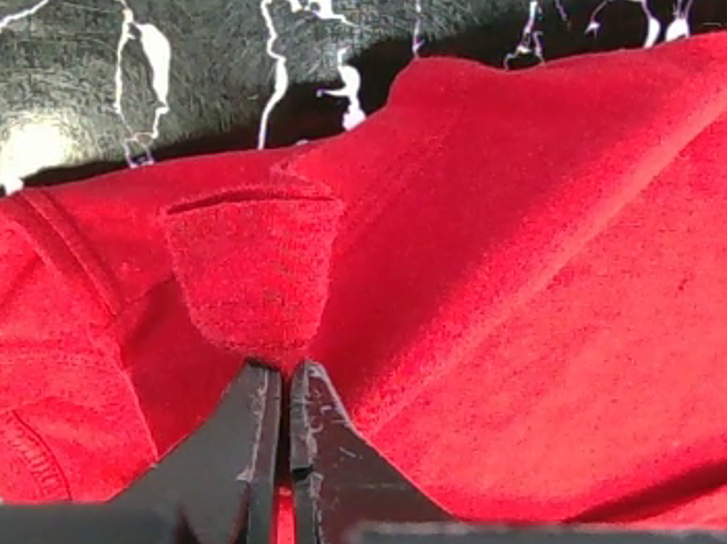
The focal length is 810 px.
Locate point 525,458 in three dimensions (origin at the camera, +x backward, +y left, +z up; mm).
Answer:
(-341, -67, -77)

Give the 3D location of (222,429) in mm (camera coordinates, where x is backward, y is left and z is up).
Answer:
(-102, 18, -20)

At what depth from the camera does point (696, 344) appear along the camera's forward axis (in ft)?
1.121

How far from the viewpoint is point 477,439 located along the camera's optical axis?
334 mm

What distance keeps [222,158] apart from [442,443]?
145mm

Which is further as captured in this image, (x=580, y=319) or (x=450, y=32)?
(x=580, y=319)

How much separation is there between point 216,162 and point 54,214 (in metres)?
0.059

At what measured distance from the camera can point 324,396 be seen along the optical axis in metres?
0.119

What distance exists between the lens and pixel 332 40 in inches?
11.37

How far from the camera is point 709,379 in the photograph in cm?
34.8

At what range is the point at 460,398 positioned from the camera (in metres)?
0.325

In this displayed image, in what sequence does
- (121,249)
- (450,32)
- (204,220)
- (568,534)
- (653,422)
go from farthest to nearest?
(653,422)
(450,32)
(121,249)
(204,220)
(568,534)

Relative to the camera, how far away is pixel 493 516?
1.137 feet

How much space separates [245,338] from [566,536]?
11.6 centimetres

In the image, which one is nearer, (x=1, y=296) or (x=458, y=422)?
(x=1, y=296)

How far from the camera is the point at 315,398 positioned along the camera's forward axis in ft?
0.384

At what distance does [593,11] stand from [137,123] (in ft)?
0.564

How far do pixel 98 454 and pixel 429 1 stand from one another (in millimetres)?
210

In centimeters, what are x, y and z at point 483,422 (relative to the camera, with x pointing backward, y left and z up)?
(-33.1, -4.8, -6.1)

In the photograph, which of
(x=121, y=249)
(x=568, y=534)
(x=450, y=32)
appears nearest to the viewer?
(x=568, y=534)

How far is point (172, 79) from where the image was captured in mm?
282

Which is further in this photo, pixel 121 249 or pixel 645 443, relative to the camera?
pixel 645 443

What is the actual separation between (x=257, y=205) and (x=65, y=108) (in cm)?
16.8
